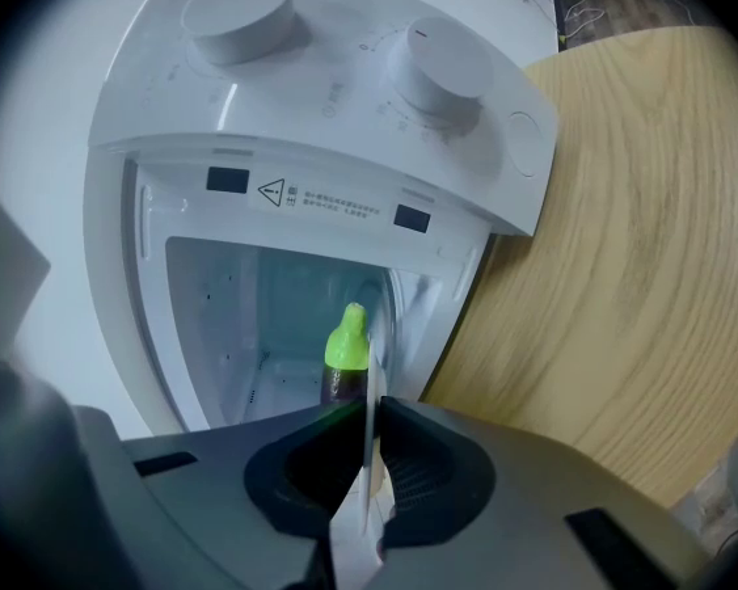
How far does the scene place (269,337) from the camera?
37.6 cm

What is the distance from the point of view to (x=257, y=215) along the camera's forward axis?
0.092m

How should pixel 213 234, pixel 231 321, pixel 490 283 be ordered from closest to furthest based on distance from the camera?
pixel 213 234, pixel 490 283, pixel 231 321

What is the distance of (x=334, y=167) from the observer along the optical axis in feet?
0.272

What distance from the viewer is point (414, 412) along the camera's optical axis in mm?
81

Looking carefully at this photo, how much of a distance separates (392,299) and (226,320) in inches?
8.85

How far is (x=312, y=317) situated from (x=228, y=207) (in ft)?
1.047

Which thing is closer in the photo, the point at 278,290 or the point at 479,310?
the point at 479,310

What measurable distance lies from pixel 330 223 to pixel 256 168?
48 millimetres

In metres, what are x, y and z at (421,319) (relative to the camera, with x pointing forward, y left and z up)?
(0.162, -0.044, -0.020)

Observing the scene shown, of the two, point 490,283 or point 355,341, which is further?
point 490,283

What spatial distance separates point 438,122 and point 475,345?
163mm

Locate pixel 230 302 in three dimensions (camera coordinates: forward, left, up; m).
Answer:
(0.246, 0.195, -0.010)

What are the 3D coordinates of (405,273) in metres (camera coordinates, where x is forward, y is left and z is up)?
(0.191, -0.036, 0.021)

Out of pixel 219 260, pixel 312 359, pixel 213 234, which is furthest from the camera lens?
pixel 312 359

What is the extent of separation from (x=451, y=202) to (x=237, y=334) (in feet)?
1.083

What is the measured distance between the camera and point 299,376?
0.381 metres

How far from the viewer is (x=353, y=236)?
10.9cm

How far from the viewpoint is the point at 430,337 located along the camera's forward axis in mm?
161

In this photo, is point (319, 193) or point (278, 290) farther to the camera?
point (278, 290)

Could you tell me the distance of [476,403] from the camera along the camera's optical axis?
146 mm

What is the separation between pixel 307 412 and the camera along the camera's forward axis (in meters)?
0.079

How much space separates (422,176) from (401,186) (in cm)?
2.8
